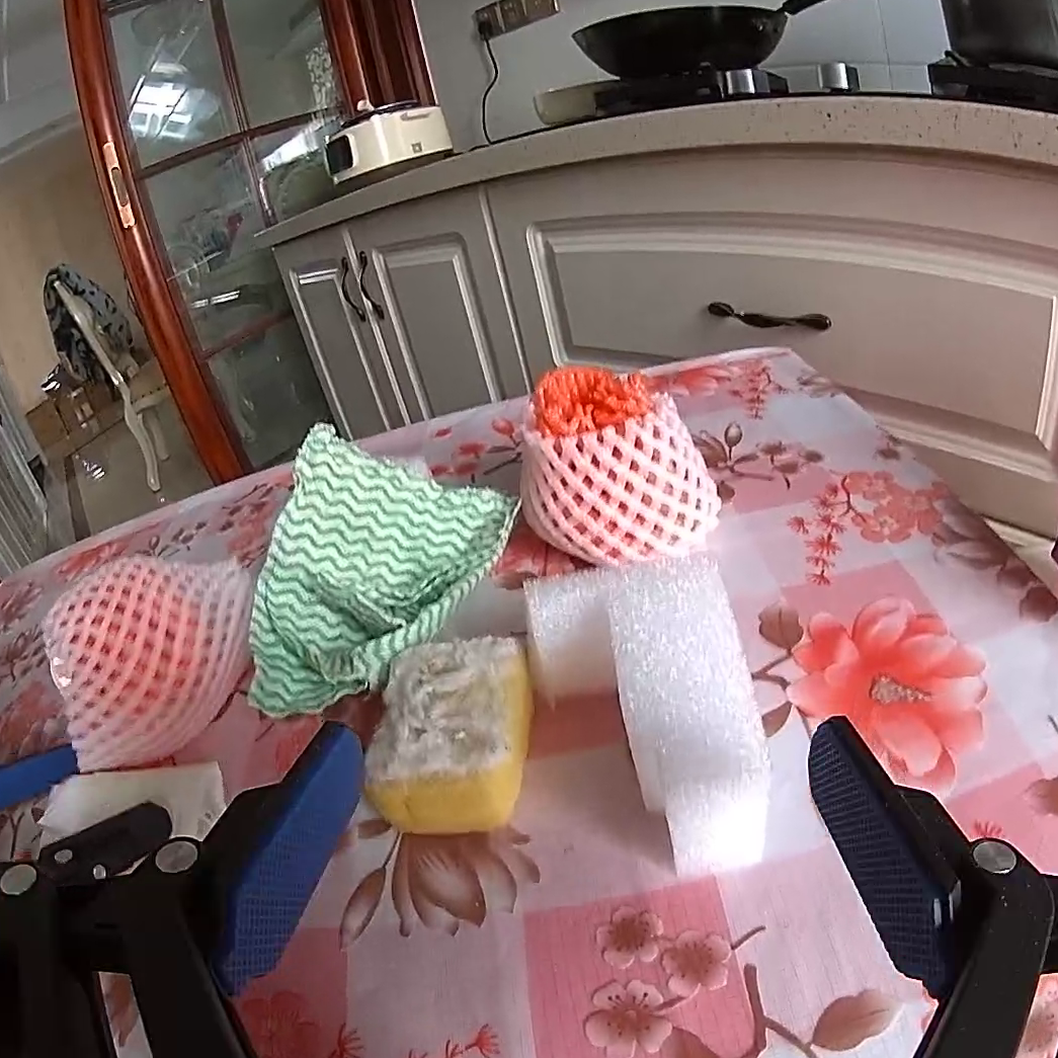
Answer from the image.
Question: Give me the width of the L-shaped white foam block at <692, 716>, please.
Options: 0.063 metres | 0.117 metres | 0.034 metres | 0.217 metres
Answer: 0.034 metres

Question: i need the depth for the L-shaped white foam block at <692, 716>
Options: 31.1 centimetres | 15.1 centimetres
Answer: 15.1 centimetres

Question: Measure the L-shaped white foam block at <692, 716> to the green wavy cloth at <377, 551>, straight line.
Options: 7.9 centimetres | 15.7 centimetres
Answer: 15.7 centimetres

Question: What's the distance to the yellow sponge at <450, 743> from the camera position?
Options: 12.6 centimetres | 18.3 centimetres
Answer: 18.3 centimetres

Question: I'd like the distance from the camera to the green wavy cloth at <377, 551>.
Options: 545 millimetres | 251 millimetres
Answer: 251 millimetres

